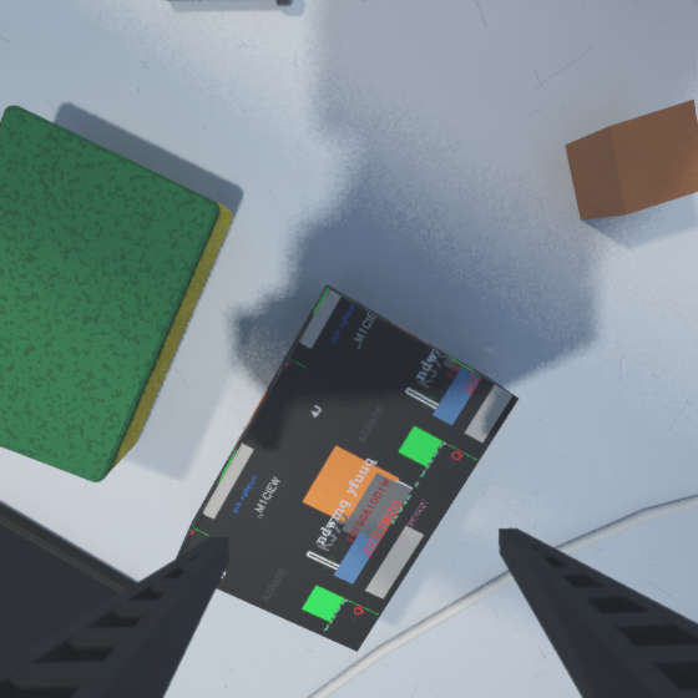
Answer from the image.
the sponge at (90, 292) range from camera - 0.152 metres
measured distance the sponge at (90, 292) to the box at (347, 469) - 0.097 metres
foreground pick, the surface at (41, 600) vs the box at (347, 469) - the box at (347, 469)
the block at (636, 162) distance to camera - 0.161 metres
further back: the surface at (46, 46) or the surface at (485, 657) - the surface at (485, 657)
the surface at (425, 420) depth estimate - 0.168 metres
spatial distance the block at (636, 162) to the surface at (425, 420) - 0.106 metres
